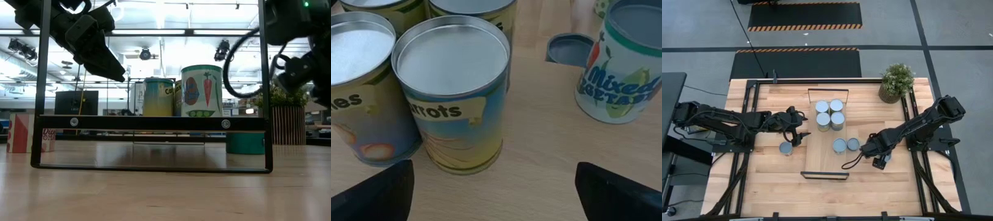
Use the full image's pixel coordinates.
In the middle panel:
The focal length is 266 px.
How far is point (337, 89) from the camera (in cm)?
14.5
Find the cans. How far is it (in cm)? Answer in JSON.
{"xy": [450, 86], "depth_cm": 13.9}
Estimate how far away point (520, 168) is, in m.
0.22
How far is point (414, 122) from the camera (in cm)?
20.5
